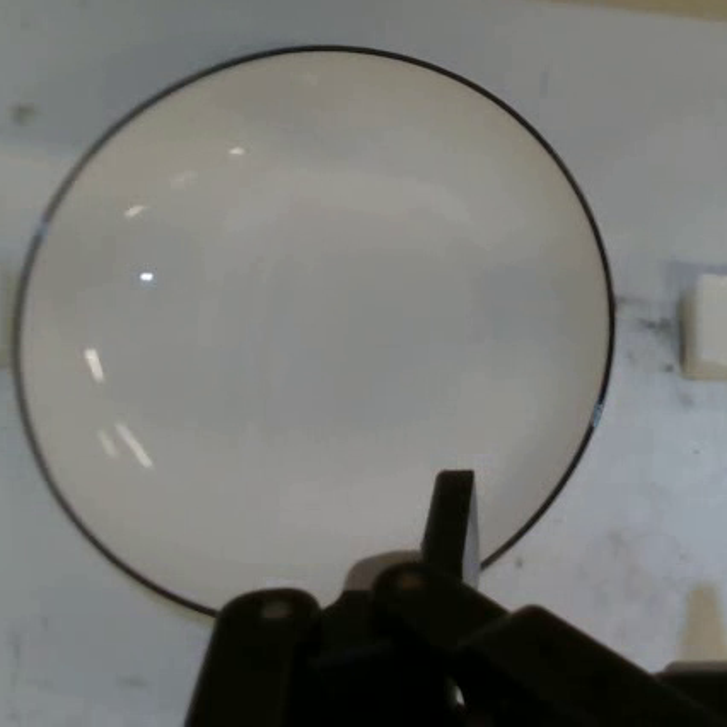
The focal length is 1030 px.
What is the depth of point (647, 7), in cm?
37.5
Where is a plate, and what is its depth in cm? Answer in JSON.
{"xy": [316, 287], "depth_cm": 34.7}
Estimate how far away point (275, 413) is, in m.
0.336
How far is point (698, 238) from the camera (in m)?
0.351
